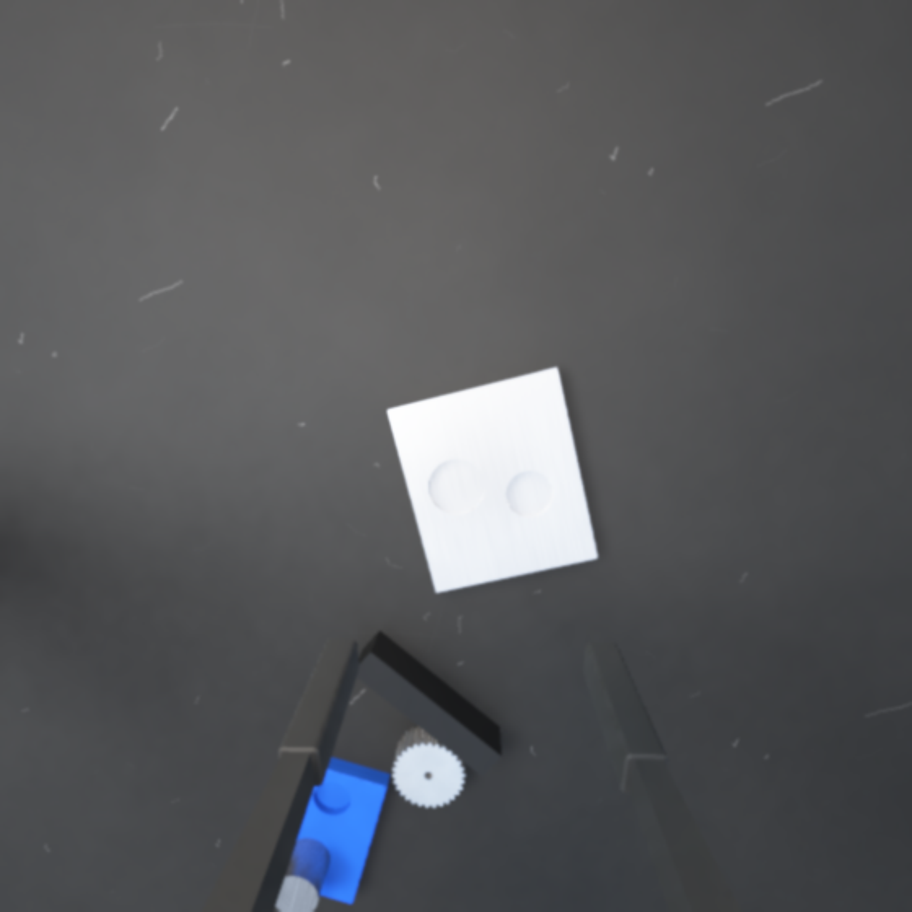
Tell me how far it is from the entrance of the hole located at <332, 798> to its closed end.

around 4 mm

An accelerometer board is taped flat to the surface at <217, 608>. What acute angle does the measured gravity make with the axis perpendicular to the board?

around 0°

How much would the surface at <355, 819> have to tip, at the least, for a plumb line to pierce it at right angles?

around 0°

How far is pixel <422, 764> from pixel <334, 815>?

around 69 mm

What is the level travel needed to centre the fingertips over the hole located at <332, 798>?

around 188 mm

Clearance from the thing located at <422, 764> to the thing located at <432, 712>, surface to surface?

around 5 mm

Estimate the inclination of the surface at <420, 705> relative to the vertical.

around 89°

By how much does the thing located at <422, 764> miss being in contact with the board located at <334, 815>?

around 9 mm

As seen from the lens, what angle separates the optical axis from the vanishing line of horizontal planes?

around 81°

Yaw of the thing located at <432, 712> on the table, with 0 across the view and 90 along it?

around 40°

